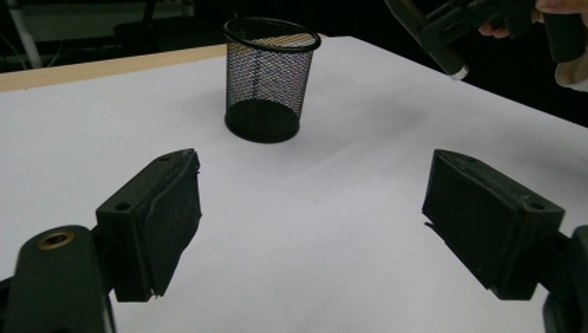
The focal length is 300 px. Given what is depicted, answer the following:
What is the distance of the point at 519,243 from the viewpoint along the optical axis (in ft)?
0.23

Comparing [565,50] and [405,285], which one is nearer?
[405,285]

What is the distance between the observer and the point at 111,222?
0.07 meters

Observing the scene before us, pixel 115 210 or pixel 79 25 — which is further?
pixel 79 25

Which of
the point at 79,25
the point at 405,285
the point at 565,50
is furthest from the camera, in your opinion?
the point at 79,25

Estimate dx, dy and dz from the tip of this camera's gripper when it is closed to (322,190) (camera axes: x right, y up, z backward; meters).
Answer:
(0.016, -0.020, -0.158)

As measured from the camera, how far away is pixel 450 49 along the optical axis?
284 mm

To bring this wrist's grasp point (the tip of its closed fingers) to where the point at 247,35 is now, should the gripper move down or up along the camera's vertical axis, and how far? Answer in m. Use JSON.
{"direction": "up", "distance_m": 0.134}

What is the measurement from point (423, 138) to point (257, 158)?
0.21 meters

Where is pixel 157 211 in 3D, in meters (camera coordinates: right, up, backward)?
(-0.034, -0.011, -0.075)

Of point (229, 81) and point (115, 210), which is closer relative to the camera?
point (115, 210)

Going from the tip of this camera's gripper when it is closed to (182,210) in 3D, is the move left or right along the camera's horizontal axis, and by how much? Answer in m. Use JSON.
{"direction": "left", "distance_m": 0.043}

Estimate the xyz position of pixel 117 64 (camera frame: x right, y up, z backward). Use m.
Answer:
(-0.261, 0.151, -0.441)

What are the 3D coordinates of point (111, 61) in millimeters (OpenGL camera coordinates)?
(-272, 157, -446)

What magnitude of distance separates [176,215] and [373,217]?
0.20m

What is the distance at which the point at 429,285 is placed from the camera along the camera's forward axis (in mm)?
211

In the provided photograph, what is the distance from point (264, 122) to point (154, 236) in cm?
23.2

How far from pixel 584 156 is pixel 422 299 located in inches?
15.31

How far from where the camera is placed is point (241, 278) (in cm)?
19.3

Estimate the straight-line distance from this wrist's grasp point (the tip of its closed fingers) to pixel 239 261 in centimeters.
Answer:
11.9

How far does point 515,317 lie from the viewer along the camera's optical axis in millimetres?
203

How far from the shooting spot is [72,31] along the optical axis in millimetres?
1376

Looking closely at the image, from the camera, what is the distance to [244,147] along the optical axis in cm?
30.0

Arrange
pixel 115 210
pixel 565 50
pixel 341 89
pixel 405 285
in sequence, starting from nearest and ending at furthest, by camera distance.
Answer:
pixel 115 210 < pixel 405 285 < pixel 565 50 < pixel 341 89

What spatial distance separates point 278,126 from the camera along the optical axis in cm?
30.5

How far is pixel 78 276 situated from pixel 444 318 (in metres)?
0.21
